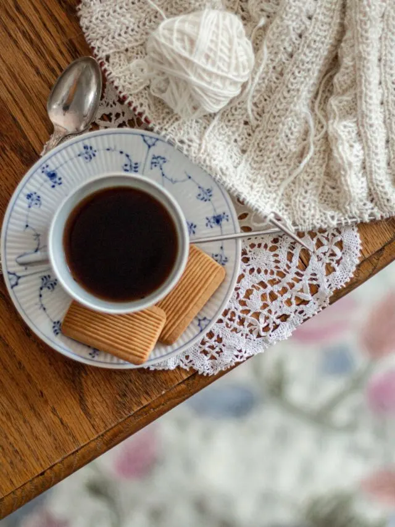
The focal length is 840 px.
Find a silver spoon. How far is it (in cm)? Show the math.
Position in the image: (73, 100)
Edges: (42, 154), (91, 57)
Apparent size = sqrt((91 - 42)**2 + (154 - 57)**2) = 109 px
True size ~ 7.0 cm
Distance = focal length * true size / apparent size = 840 * 7.0 / 109 = 53.9 cm
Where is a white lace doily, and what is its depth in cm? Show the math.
Position in the image: (261, 280)
Edges: (105, 89), (298, 324)
Apparent size = sqrt((298 - 105)**2 + (324 - 89)**2) = 304 px
True size ~ 20.2 cm
Distance = focal length * true size / apparent size = 840 * 20.2 / 304 = 55.8 cm
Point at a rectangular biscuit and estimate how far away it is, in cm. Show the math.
Position in the image: (116, 331)
Edges: (62, 324), (158, 336)
Apparent size = sqrt((158 - 62)**2 + (336 - 324)**2) = 97 px
True size ~ 6.1 cm
Distance = focal length * true size / apparent size = 840 * 6.1 / 97 = 52.8 cm
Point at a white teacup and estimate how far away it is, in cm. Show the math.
Position in the image: (60, 249)
Edges: (60, 282), (174, 199)
Apparent size = sqrt((174 - 60)**2 + (282 - 199)**2) = 141 px
True size ~ 8.7 cm
Distance = focal length * true size / apparent size = 840 * 8.7 / 141 = 51.8 cm
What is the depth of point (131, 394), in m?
0.55
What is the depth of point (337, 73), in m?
0.55
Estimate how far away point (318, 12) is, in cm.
53.8
